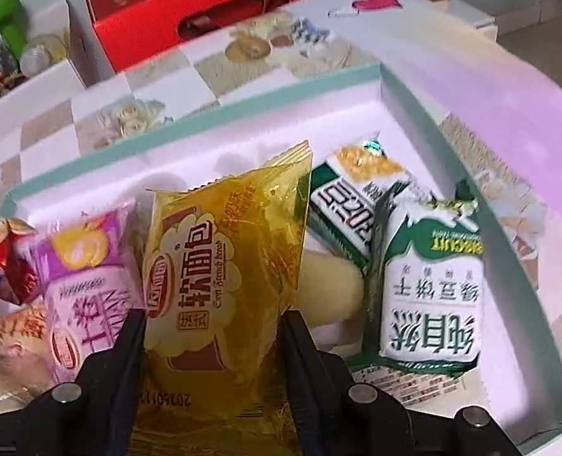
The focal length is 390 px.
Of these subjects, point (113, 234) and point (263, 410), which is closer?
point (263, 410)

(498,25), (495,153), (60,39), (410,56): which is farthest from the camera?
(498,25)

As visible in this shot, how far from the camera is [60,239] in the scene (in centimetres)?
14.7

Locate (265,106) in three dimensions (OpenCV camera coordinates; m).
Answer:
(-0.008, -0.079, 0.246)

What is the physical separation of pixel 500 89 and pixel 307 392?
0.272m

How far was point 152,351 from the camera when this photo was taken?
9.5 centimetres

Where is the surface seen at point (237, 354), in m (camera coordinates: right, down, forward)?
(-0.010, 0.032, 0.096)

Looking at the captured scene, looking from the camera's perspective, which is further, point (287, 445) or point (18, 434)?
point (287, 445)

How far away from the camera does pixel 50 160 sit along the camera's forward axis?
0.294 metres

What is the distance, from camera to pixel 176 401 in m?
0.094

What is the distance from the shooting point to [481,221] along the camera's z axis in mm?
173

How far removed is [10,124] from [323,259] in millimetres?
378

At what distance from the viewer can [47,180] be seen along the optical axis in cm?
24.8

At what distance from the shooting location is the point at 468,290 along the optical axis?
13.2 centimetres

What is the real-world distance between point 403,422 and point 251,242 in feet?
0.208

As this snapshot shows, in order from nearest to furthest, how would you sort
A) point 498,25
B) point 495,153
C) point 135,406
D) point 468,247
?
1. point 135,406
2. point 468,247
3. point 495,153
4. point 498,25

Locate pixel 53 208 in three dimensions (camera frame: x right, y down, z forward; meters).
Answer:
(-0.170, -0.014, 0.258)

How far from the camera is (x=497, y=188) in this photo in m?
0.196

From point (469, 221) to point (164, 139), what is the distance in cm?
19.4

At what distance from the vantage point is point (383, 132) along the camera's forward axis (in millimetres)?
240

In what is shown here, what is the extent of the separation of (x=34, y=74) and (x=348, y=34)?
1.208ft

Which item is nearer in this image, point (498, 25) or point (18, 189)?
point (18, 189)

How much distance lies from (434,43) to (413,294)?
0.259 metres
